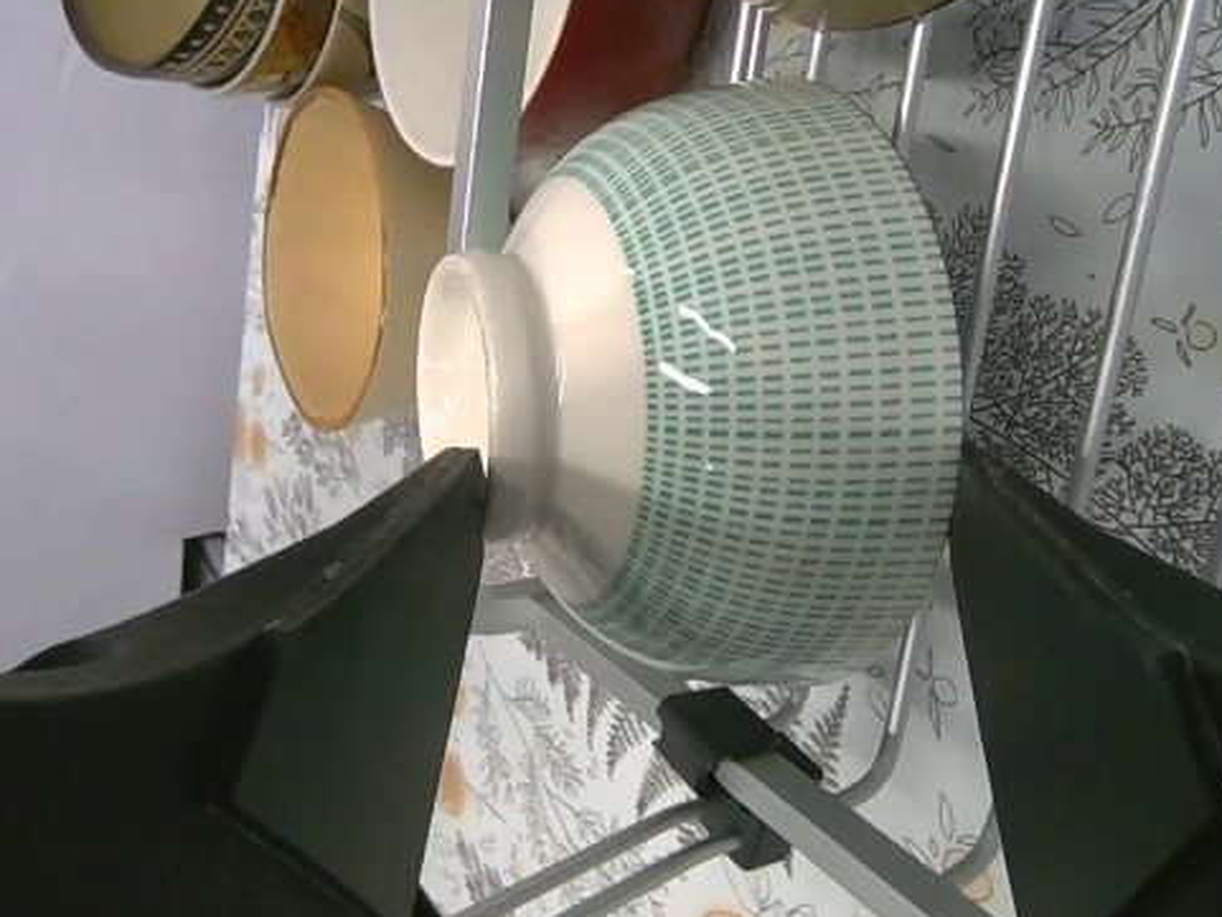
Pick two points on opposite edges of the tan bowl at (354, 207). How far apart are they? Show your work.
Physical size: about 11.0 cm
Edge pixels: (318, 429), (377, 109)
Size in the image = sqrt((377 - 318)^2 + (429 - 109)^2) = 325 px
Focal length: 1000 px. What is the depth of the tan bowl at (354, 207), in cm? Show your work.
Depth = focal length * physical size / size in the image = 1000 * 11.0 / 325 = 33.8 cm
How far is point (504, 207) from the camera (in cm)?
19.4
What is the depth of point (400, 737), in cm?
10.8
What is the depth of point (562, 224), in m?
0.152
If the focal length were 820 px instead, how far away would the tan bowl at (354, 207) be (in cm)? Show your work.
Depth = focal length * physical size / size in the image = 820 * 11.0 / 325 = 27.8 cm
